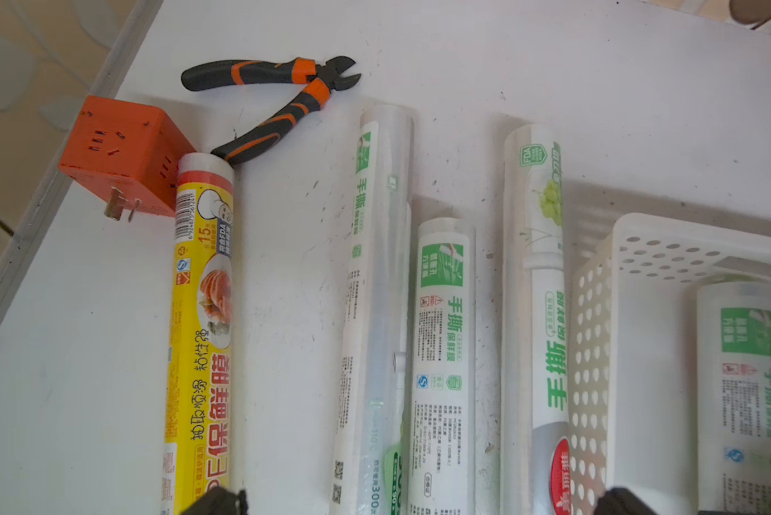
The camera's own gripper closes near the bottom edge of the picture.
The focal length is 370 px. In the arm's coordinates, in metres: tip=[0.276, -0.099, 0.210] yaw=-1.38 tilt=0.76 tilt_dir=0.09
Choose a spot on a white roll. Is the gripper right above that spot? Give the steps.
White roll: pixel (367, 460)
Going straight down, the gripper lands at: (396, 447)
Gap right in the picture ≈ -0.018 m
Gap up in the picture ≈ -0.006 m
Picture right, in the arm's axes = (cos(yaw), sin(yaw)) = (cos(-1.38), sin(-1.38)) = (0.190, -0.982)
Picture up, in the arm's axes = (-sin(yaw), cos(yaw)) = (0.982, 0.190)
Move = gap right × picture right + gap up × picture up = -0.018 × (0.190, -0.982) + (-0.006) × (0.982, 0.190) = (-0.009, 0.017) m
New position = tip + move = (0.276, -0.099) + (-0.009, 0.017) = (0.267, -0.082) m
Distance to move = √((-0.009)² + 0.017²) = 0.019 m
Lined up (within 0.02 m)? 0.019 < 0.02, so yes
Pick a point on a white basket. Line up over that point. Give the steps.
White basket: pixel (634, 304)
Going straight down, the gripper lands at: (396, 447)
Gap right in the picture ≈ 0.209 m
Gap up in the picture ≈ 0.106 m
Picture right, in the arm's axes = (cos(yaw), sin(yaw)) = (cos(-1.38), sin(-1.38)) = (0.190, -0.982)
Picture up, in the arm's axes = (-sin(yaw), cos(yaw)) = (0.982, 0.190)
Move = gap right × picture right + gap up × picture up = 0.209 × (0.190, -0.982) + 0.106 × (0.982, 0.190) = (0.144, -0.185) m
New position = tip + move = (0.276, -0.099) + (0.144, -0.185) = (0.420, -0.284) m
Distance to move = √(0.144² + (-0.185)²) = 0.234 m
Lined up already (within 0.02 m)? 0.234 ≥ 0.02, so no
